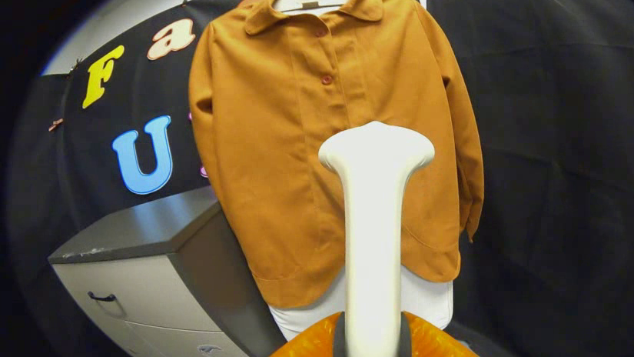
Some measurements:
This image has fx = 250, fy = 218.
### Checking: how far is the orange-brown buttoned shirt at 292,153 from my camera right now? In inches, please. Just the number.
14.7

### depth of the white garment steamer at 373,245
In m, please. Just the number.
0.122

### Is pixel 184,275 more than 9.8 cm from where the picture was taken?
yes

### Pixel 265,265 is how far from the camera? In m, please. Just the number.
0.377

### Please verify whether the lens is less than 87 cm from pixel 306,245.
yes

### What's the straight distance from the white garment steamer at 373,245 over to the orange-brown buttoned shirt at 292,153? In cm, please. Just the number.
27.3

